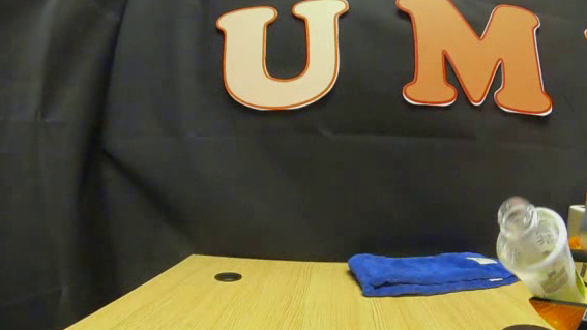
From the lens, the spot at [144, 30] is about 82.8 cm away.
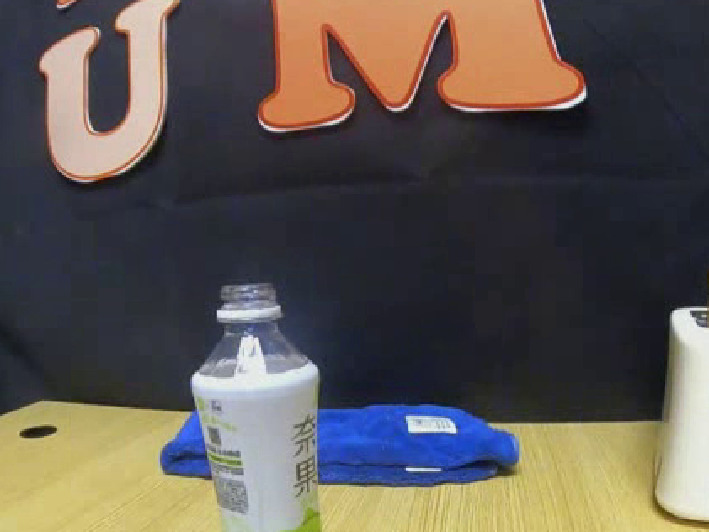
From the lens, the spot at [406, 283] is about 54.7 cm away.
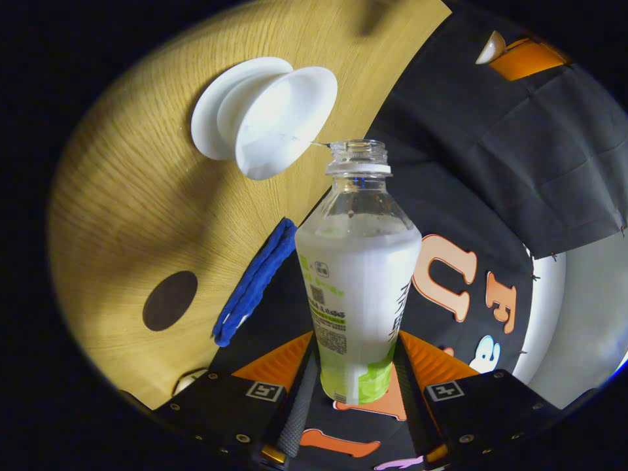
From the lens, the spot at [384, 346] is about 9.6 cm away.
